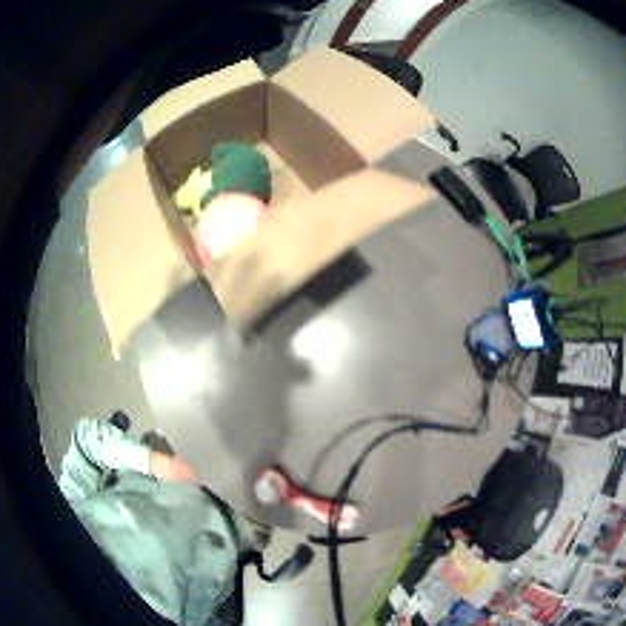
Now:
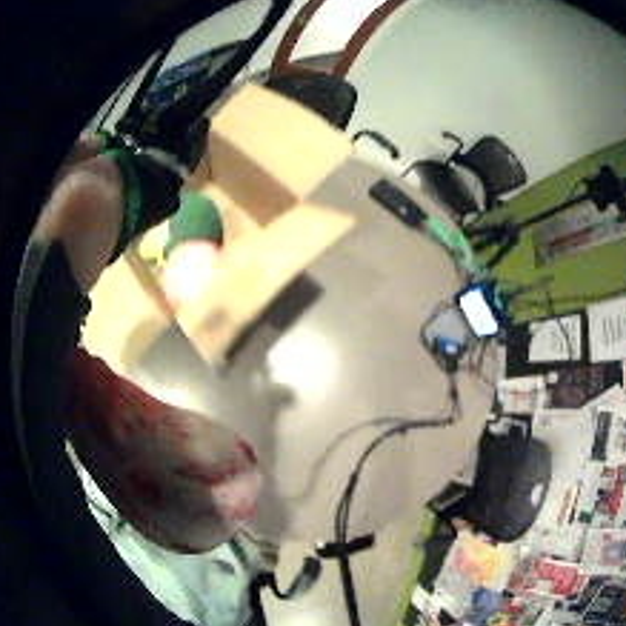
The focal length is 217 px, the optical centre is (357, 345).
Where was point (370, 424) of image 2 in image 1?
[390, 419]
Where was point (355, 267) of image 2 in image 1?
[406, 251]
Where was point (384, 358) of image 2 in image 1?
[422, 354]
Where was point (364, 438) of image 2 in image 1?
[385, 435]
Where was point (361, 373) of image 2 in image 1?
[395, 365]
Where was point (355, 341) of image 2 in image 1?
[395, 330]
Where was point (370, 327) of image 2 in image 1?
[412, 317]
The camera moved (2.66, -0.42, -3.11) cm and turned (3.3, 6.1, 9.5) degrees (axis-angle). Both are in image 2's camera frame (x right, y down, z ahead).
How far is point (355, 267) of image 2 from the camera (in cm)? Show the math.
Same point in image 1: (406, 251)
Lens distortion: too large to triangulate
Depth by eye ≈ 43.1 cm
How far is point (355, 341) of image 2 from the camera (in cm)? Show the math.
Same point in image 1: (395, 330)
Lens distortion: small
Corrected for the turn = (395, 330) rotated by (-3.3, -6.1, -9.5) degrees = (370, 339)
Parallax in x = 370 - 355 = 15 px
Pixels from centre = 370 - 357 = 13 px
Depth = (focal length × move right - pixels from centre × move ahead) / parallax = (217 × 2.66 - 13 × (-3.11)) / 15 = (577.22 - (-40.43)) / 15 = 617.65 / 15 = 41.2 cm
